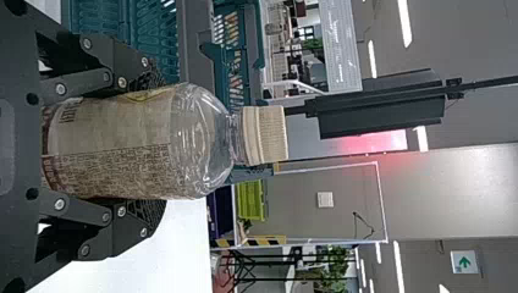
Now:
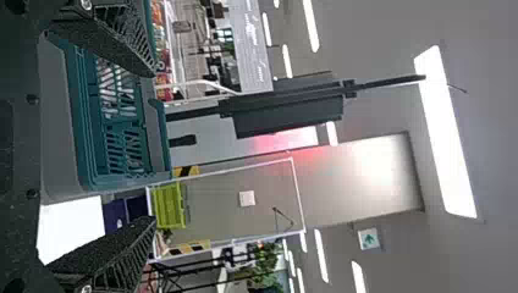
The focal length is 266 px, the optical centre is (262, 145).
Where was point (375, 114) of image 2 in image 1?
[482, 118]
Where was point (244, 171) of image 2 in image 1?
[324, 172]
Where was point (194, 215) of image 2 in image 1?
[272, 210]
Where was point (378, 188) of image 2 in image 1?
[482, 205]
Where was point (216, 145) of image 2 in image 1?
[297, 144]
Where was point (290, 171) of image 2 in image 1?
[373, 176]
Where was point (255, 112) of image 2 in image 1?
[342, 113]
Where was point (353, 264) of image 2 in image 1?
[441, 288]
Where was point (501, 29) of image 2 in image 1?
out of view
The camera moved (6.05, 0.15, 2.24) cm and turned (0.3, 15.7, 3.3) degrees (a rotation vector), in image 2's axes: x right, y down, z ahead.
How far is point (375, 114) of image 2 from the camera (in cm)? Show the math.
In image 1: (482, 118)
Lens distortion: small
Corrected for the turn = (482, 118) rotated by (-0.3, -15.7, -3.3) degrees = (378, 115)
Disparity in x = 378 − 375 = 3 px, too small to triangulate
Depth ≈ 299.7 cm
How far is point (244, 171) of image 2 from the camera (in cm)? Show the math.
In image 1: (324, 172)
Lens distortion: small
Corrected for the turn = (324, 172) rotated by (-0.3, -15.7, -3.3) degrees = (252, 171)
Disparity in x = 252 − 244 = 8 px, too small to triangulate
Depth ≈ 232.9 cm
